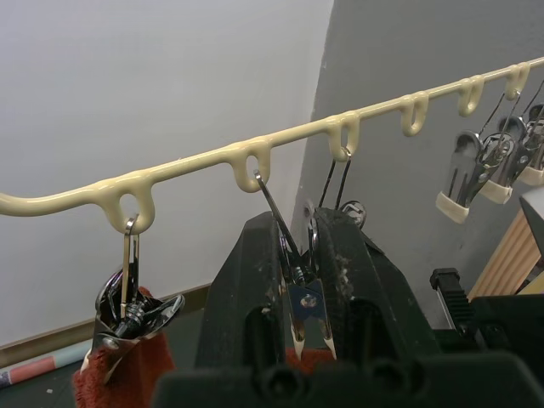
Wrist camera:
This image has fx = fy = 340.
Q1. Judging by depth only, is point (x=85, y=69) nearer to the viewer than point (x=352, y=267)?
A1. no

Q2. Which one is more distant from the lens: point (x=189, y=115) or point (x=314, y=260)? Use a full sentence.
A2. Comparing how far point (x=189, y=115) and point (x=314, y=260) are from the camera, the farther is point (x=189, y=115).

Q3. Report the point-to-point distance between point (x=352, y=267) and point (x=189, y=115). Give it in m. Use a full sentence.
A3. The Euclidean distance from point (x=352, y=267) to point (x=189, y=115) measures 0.713 m.

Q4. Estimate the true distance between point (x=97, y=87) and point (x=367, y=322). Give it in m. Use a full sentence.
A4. A straight line from point (x=97, y=87) to point (x=367, y=322) would be 0.682 m long.

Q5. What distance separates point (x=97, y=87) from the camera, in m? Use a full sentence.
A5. The distance between the lens and point (x=97, y=87) is 0.604 m.

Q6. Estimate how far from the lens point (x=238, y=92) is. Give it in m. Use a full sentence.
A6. The image puts point (x=238, y=92) at a depth of 0.754 m.

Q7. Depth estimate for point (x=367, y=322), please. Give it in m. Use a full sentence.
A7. Seen from the camera, point (x=367, y=322) lies at a depth of 0.065 m.

